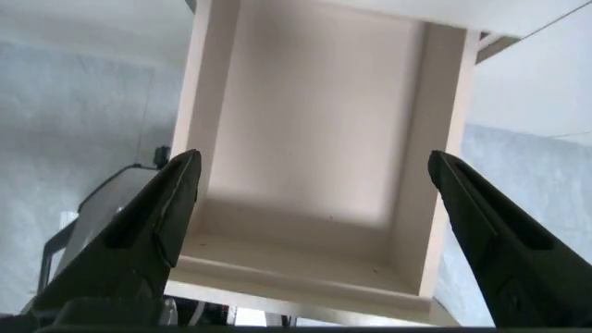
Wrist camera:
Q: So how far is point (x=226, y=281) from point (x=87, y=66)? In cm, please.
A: around 85.1 centimeters
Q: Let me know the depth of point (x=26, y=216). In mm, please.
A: around 936 millimeters
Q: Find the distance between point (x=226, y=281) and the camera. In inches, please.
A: around 14.4 inches
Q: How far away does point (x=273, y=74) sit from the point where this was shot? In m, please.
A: around 0.507 meters
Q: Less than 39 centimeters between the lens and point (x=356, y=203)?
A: nope
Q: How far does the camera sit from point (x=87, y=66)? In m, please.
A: around 0.883 meters
